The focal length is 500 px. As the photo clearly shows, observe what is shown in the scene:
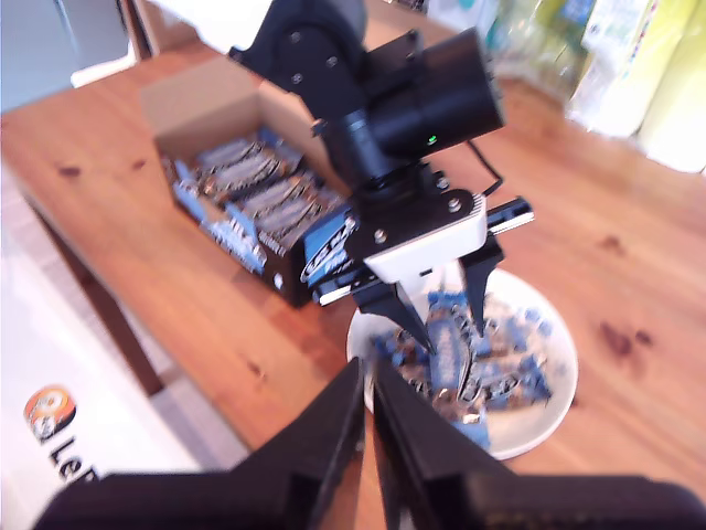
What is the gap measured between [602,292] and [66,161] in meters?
0.672

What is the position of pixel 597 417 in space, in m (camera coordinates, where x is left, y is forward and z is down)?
(-0.202, 0.427, 0.128)

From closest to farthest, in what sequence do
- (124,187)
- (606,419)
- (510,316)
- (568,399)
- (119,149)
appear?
(568,399) < (606,419) < (510,316) < (124,187) < (119,149)

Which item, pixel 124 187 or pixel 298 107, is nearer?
pixel 298 107

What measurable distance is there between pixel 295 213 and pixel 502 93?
43.0 centimetres

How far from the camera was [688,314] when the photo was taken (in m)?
0.501

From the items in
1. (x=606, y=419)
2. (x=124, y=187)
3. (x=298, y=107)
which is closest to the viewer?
(x=606, y=419)

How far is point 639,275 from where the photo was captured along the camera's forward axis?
535mm

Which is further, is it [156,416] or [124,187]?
[124,187]

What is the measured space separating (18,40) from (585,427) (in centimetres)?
205.1

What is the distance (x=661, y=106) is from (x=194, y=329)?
628 mm

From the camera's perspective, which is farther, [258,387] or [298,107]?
[298,107]

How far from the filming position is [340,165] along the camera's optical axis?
316 mm

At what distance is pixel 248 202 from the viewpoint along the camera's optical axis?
557 mm

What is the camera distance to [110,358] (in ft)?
1.457

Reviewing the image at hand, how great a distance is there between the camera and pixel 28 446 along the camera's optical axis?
380 millimetres

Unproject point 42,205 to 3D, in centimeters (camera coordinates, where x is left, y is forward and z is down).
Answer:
(38.0, 60.0, -7.4)

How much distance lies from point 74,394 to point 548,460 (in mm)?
389

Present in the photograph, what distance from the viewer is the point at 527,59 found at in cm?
77.1

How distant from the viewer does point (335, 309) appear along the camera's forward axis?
1.645 ft

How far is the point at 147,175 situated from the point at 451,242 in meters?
0.502

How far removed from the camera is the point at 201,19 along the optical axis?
26.6 cm

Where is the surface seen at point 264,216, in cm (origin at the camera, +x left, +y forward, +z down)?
(10.7, 55.6, -5.6)
